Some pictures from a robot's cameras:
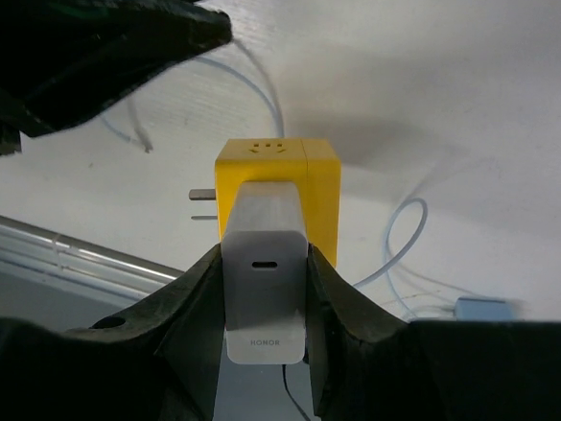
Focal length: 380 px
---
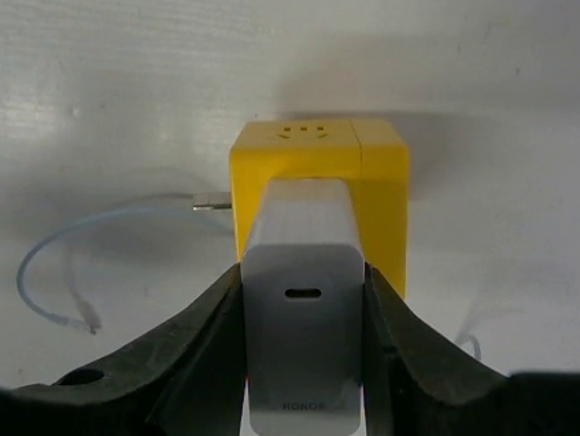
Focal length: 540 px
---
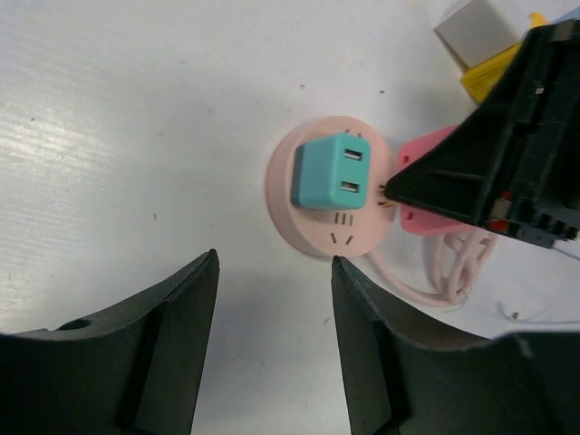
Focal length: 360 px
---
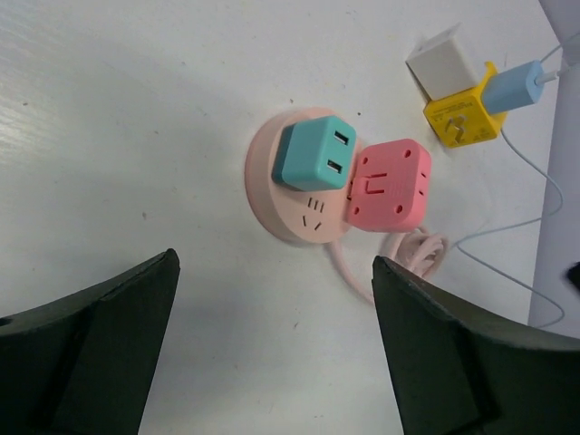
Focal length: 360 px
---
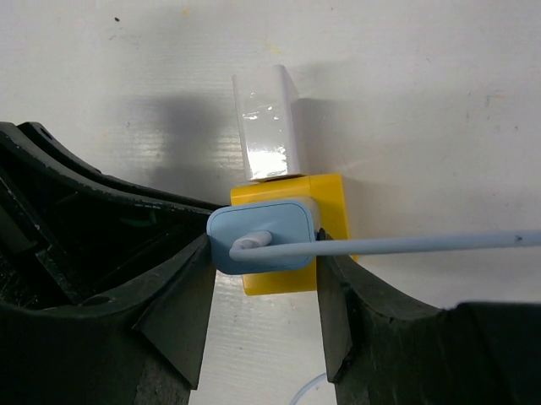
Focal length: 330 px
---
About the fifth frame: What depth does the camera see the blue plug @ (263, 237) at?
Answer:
12.7 cm
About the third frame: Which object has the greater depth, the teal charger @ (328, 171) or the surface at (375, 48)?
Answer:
the surface at (375, 48)
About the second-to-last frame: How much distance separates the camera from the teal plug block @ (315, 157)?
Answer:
20.6 cm
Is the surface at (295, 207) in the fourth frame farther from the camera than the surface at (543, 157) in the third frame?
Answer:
yes
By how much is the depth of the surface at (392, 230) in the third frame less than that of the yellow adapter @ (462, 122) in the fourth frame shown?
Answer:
6.3 cm
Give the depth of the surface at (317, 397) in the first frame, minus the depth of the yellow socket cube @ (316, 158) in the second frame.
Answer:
-6.9 cm
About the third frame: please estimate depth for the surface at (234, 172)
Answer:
23.9 cm
